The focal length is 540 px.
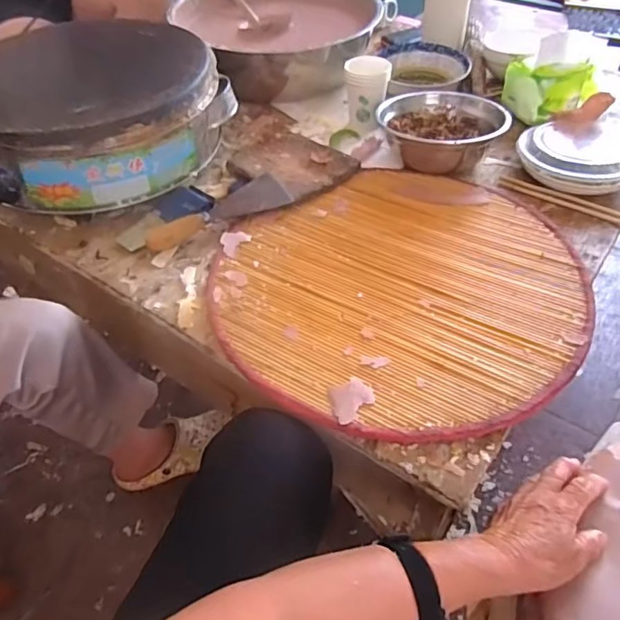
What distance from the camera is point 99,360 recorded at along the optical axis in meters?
0.689

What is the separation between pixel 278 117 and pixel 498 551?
0.748 meters

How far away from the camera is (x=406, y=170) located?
80.3 centimetres

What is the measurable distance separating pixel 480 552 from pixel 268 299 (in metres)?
0.341

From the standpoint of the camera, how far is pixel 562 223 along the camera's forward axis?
70.2 cm

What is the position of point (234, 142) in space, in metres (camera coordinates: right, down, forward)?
(-0.122, -0.271, 0.876)

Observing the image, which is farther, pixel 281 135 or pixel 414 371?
pixel 281 135

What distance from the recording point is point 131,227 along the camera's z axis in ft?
2.388

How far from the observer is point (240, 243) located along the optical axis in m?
0.695

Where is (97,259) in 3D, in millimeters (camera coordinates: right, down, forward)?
(-272, -64, 694)

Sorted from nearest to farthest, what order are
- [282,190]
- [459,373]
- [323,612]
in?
[323,612] → [459,373] → [282,190]

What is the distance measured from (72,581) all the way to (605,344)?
1096mm

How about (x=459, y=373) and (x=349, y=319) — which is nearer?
(x=459, y=373)

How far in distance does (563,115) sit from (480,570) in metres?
0.691

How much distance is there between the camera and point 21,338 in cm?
59.9

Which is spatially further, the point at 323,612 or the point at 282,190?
the point at 282,190

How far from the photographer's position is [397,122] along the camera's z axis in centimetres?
83.5

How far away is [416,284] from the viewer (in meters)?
0.635

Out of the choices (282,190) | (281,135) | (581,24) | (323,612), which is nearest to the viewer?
(323,612)

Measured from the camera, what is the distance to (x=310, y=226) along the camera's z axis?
71.5 centimetres

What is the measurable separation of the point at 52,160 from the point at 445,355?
51.9cm

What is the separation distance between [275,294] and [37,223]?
1.236 ft

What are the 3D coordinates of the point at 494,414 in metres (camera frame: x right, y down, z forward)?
(0.173, 0.098, 0.510)
